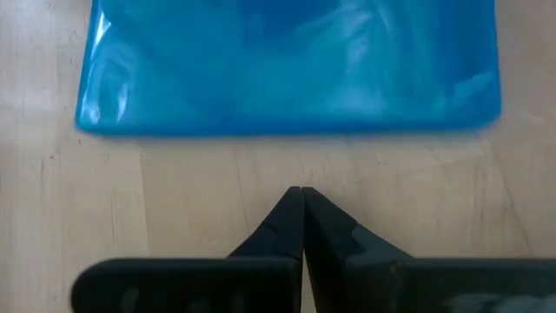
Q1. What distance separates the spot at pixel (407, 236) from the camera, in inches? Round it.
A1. 4 inches.

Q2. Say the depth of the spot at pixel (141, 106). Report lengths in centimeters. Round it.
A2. 12 centimeters.

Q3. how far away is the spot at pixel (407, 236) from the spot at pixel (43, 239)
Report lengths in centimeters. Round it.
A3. 16 centimeters.

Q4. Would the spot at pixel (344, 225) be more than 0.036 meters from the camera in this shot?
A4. Yes.

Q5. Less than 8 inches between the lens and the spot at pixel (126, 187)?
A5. Yes.

